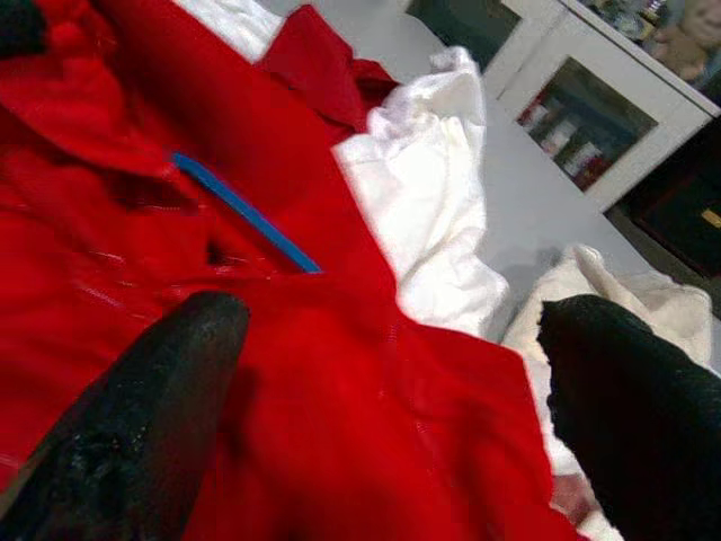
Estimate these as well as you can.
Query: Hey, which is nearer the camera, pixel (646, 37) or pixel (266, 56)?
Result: The nearer one is pixel (266, 56).
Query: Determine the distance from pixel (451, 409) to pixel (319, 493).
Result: approx 6.8 cm
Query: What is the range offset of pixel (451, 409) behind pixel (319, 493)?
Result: It's 5.1 cm farther away.
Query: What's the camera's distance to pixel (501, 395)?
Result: 18.2 cm from the camera.
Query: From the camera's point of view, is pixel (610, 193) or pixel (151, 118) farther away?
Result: The farther one is pixel (610, 193).
